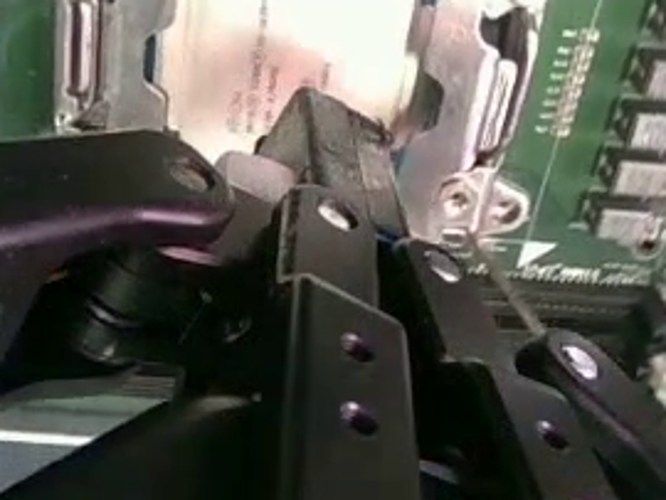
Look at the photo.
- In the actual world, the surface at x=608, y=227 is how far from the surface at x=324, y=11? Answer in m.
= 0.074
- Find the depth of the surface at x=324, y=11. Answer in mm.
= 165
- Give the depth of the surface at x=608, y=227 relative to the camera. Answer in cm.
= 19.8
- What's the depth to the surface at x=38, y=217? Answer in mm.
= 90
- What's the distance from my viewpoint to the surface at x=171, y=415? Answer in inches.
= 3.3
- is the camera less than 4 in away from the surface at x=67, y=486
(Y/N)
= Y
